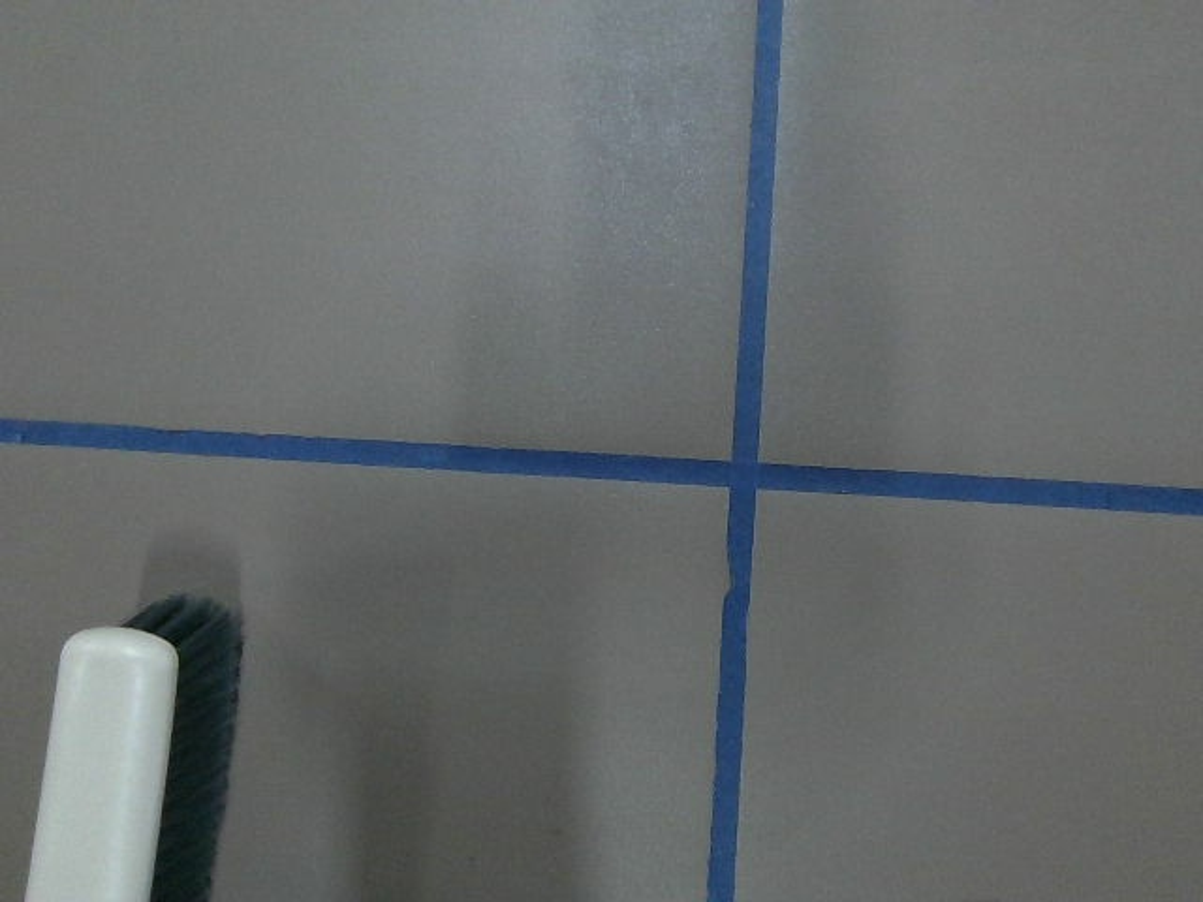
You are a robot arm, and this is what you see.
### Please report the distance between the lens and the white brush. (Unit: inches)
11.4 inches

